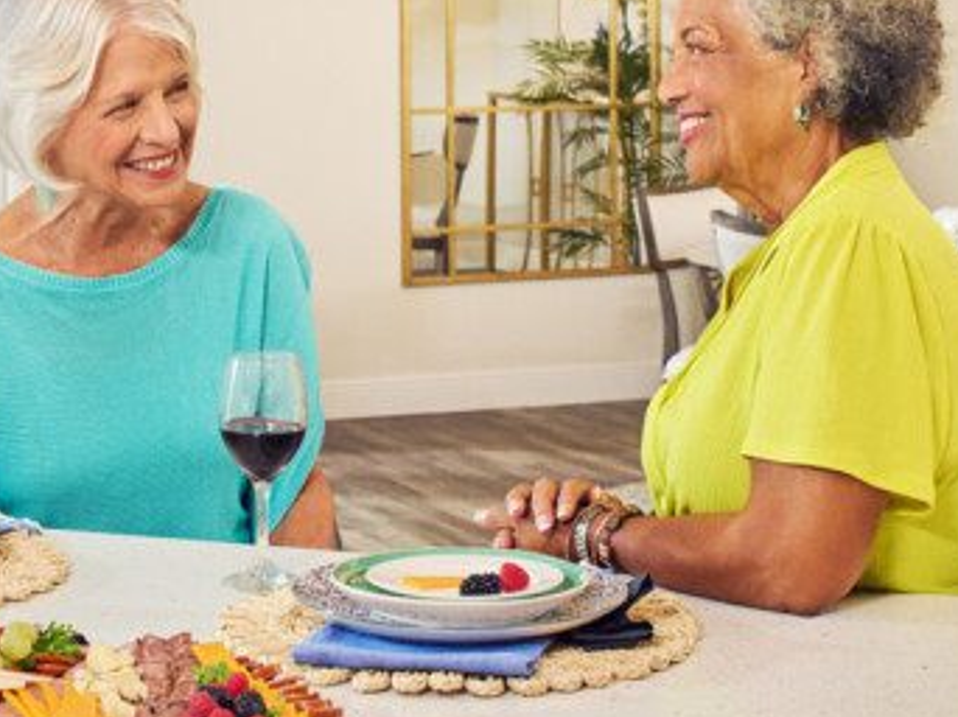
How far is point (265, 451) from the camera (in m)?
1.835
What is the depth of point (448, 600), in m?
1.588
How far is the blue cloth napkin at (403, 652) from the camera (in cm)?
155.6
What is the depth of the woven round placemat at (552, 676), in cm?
159.6
